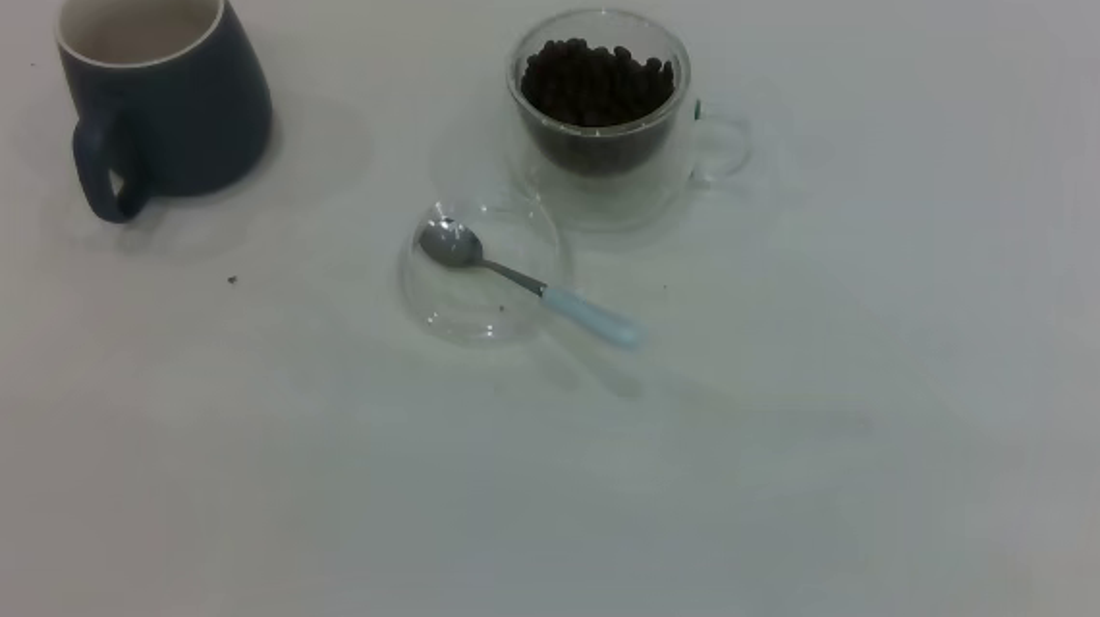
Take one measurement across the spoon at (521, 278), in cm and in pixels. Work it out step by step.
Physical size ~ 12.7 cm
Endpoints: (420, 228), (641, 338)
Size in pixels = sqrt((641 - 420)**2 + (338 - 228)**2) = 247 px
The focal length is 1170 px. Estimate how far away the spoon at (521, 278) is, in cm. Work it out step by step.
Distance from the camera = focal length * physical size / size in pixels = 1170 * 12.7 / 247 = 60.2 cm
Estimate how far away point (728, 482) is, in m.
0.524
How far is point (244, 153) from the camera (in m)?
0.603
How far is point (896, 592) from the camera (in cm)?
49.8
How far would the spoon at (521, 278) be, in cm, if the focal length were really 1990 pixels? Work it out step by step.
Distance from the camera = focal length * physical size / size in pixels = 1990 * 12.7 / 247 = 102.3 cm
